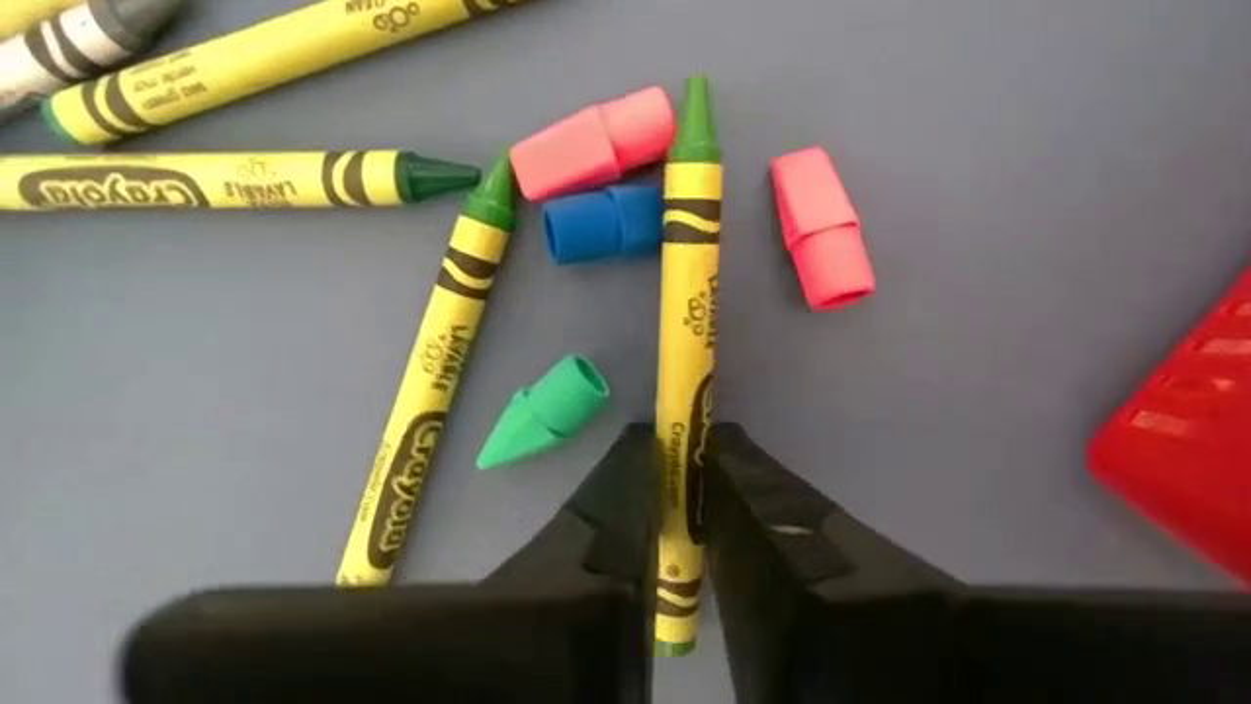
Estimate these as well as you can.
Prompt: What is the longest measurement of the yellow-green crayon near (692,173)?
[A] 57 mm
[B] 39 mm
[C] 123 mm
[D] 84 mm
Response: D

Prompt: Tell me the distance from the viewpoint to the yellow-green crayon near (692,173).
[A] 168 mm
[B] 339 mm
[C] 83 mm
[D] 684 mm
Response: C

